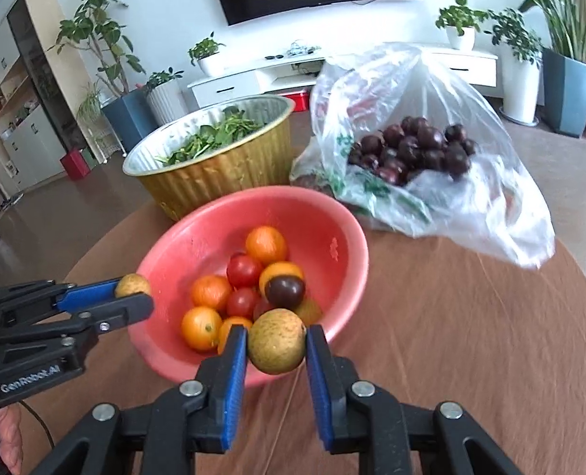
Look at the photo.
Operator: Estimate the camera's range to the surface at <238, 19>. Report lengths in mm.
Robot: approximately 1650 mm
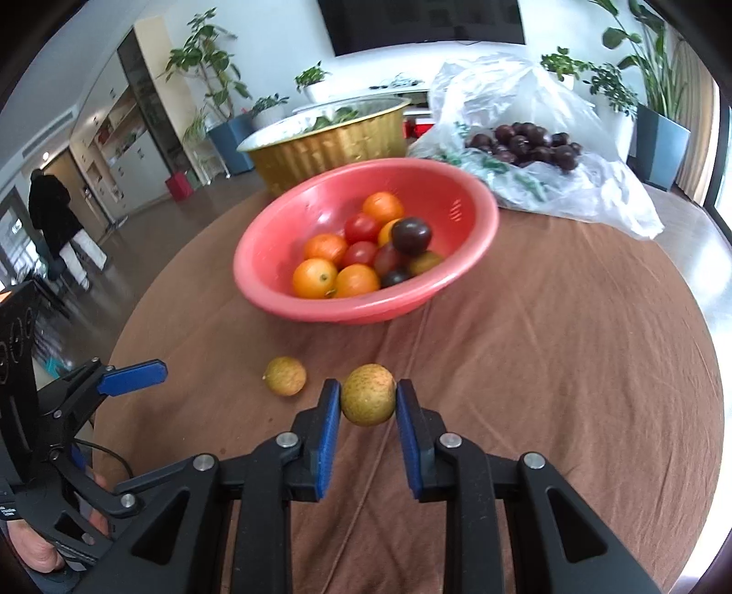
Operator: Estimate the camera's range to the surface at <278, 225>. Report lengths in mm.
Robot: approximately 235 mm
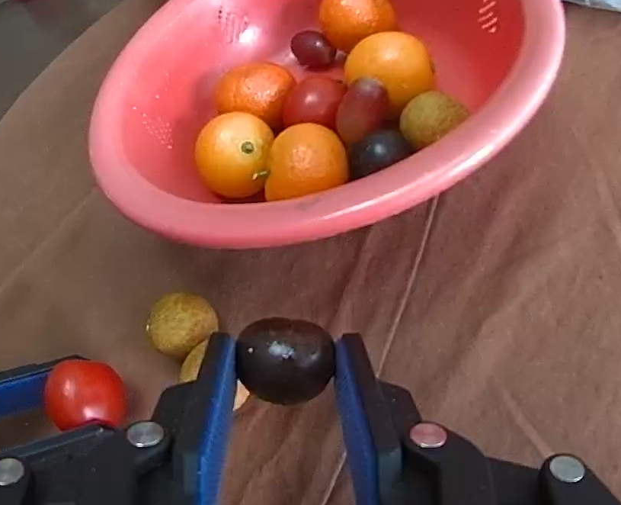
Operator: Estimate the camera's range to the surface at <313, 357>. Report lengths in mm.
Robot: approximately 118 mm
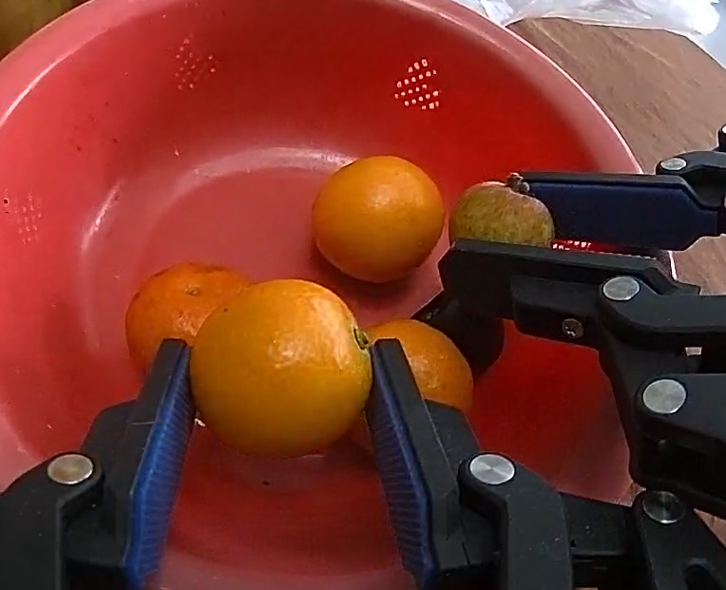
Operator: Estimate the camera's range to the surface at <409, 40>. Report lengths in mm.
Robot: approximately 186 mm
